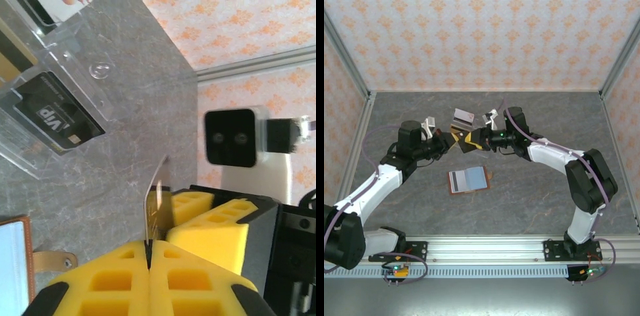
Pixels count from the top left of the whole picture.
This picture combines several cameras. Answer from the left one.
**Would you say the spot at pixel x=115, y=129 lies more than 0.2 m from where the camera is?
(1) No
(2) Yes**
(2) Yes

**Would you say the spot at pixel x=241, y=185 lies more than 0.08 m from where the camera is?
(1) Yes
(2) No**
(1) Yes

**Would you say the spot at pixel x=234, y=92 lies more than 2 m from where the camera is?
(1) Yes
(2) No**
(2) No

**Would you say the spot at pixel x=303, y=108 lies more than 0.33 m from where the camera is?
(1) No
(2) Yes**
(2) Yes

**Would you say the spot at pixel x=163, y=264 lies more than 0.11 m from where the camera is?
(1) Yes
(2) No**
(2) No

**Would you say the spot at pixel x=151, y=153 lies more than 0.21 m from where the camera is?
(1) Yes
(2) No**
(1) Yes

